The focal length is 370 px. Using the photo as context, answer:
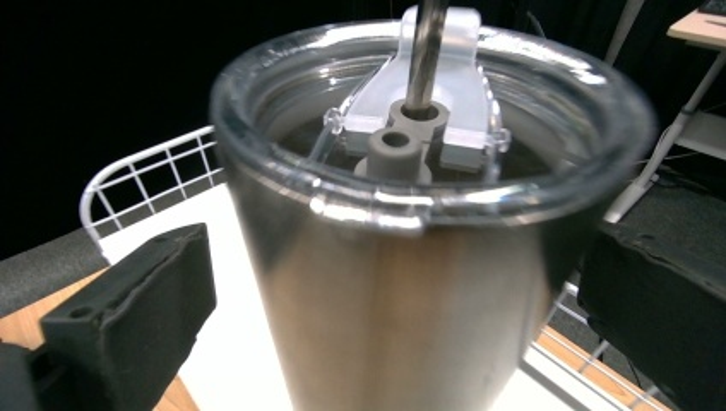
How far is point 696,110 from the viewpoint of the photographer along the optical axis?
1322 millimetres

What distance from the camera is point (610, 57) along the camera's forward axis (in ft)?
5.318
